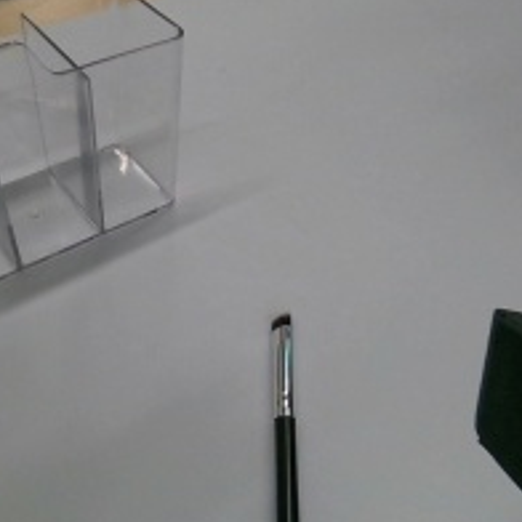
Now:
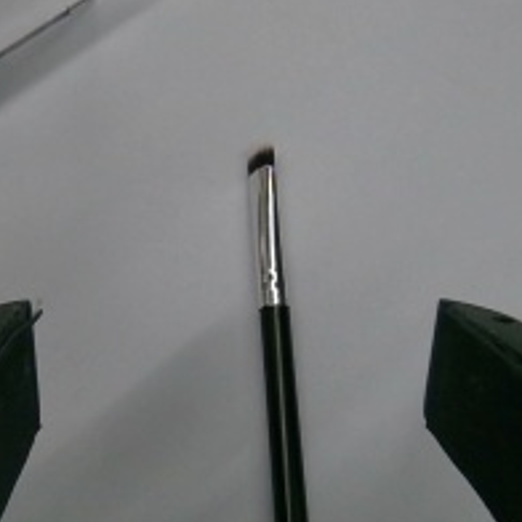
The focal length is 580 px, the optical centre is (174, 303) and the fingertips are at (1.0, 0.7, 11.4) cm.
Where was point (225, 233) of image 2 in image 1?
[253, 367]
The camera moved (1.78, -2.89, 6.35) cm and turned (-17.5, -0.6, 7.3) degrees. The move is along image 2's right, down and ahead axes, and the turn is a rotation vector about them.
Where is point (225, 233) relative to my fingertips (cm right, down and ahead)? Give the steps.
In image 1: (253, 367)
Lens distortion: small
Without the rotation = (253, 367) rotated by (17.5, 0.6, -7.3) degrees = (257, 177)
Parallax in y = 177 - 233 = -56 px
Pixels from centre = 177 - 303 = -126 px
Depth = (focal length × move down - pixels from centre × move ahead) / parallax = (580 × (-2.89) - (-126) × 6.35) / (-56) = (-1676.2 - (-800.1)) / (-56) = -876.1 / (-56) = 15.6 cm
Right of the camera = (x - centre x) × depth / focal length = (225 - 174) × 15.6 / 580 = 1.4 cm
Down from the camera = (y - centre y) × depth / focal length = (233 - 303) × 15.6 / 580 = -1.9 cm
Offset = (right, down, depth) - fingertips = (1.4, -1.9, 15.6) - (1.0, 0.7, 11.4) = (0.4, -2.6, 4.2) cm
Would the fingertips close on that exact spot? no
